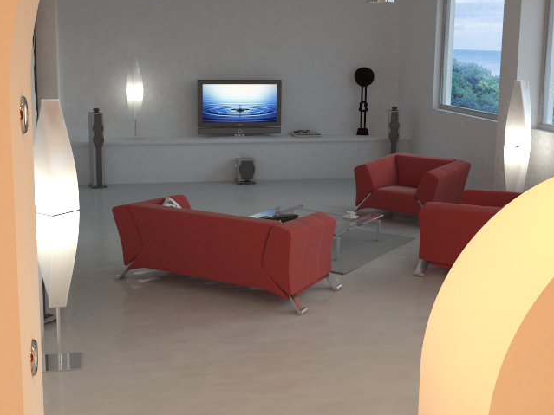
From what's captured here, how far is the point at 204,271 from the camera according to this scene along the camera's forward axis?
6.59m

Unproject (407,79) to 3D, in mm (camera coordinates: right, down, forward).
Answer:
(2143, -2115, 12590)

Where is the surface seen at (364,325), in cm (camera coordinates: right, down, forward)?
(68, 91, 601)

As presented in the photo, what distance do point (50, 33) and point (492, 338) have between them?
6.42 m

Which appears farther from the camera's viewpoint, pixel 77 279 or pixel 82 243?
pixel 82 243

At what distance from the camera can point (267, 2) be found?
12262 millimetres

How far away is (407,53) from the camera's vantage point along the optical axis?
1254cm

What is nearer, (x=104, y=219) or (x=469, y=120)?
(x=104, y=219)

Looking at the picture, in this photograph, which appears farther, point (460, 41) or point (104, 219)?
point (460, 41)

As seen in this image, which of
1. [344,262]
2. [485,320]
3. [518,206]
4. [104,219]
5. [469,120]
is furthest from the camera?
[469,120]

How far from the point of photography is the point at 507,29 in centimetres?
895

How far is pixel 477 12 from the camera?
408 inches

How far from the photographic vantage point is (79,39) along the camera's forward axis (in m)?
11.8

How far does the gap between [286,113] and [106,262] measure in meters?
5.83

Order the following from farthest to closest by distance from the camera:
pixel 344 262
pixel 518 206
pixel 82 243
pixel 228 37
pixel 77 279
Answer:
pixel 228 37 → pixel 82 243 → pixel 344 262 → pixel 77 279 → pixel 518 206

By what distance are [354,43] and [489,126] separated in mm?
3579

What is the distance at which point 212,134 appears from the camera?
1252 centimetres

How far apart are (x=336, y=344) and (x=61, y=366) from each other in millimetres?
1923

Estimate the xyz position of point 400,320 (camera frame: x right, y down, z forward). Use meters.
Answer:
(0.98, 0.89, 6.12)

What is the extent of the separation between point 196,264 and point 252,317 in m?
0.77

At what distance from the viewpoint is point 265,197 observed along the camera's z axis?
35.7 feet

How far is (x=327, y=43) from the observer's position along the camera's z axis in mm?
12607

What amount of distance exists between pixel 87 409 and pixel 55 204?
1274mm
